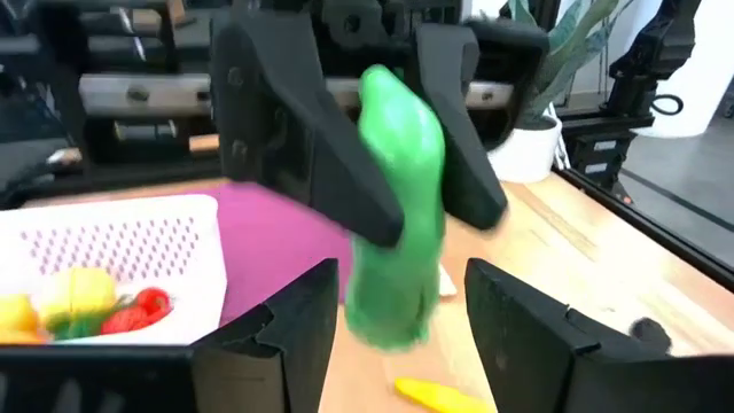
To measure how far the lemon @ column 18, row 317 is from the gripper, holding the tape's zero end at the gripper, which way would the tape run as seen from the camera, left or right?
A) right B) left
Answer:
B)
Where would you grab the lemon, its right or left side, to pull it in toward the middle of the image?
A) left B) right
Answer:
B)
